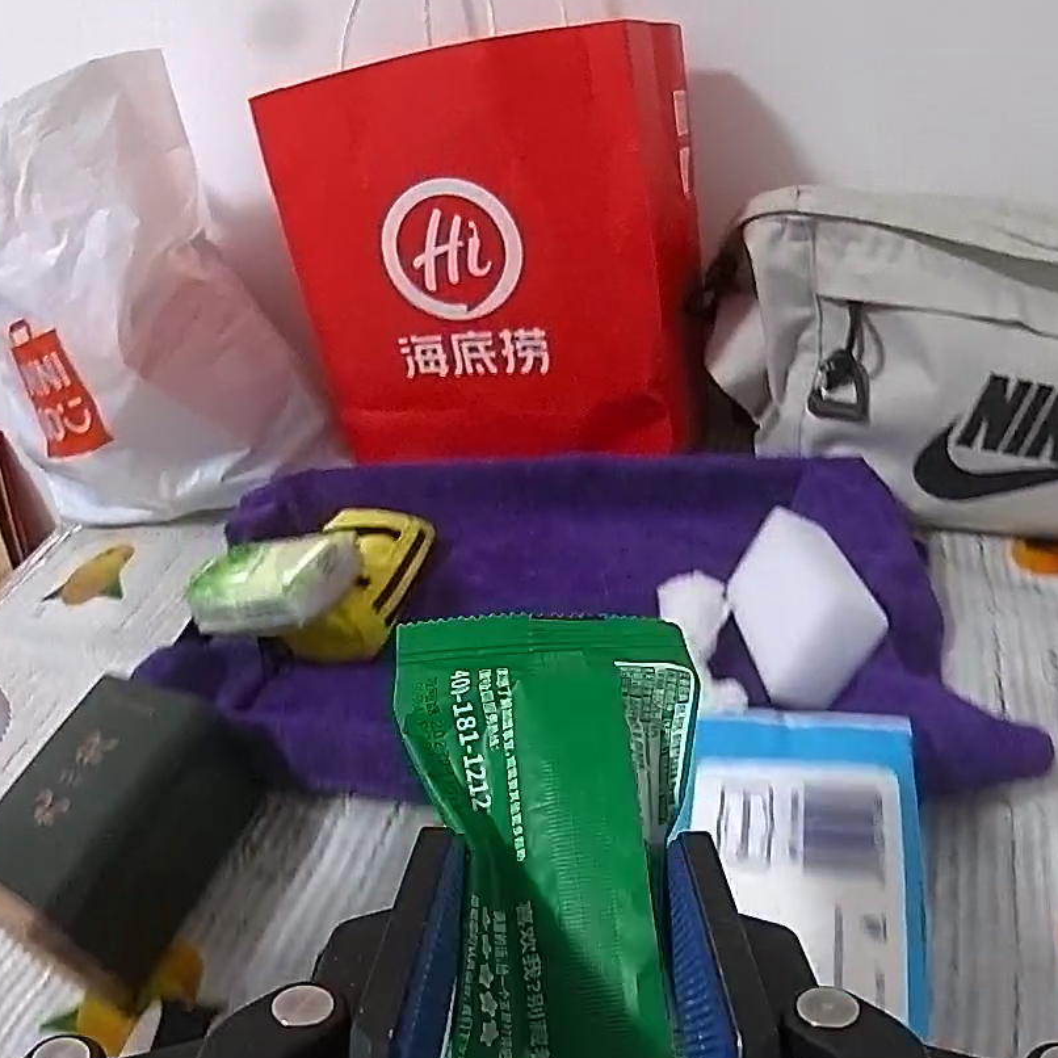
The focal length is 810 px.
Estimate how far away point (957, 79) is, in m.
0.36
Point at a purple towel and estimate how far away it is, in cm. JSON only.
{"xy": [582, 533], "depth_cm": 44.7}
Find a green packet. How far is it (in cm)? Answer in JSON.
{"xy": [545, 735], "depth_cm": 12.5}
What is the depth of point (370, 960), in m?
0.08
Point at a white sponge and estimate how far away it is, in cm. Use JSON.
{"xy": [807, 616], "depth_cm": 29.8}
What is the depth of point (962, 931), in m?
0.25
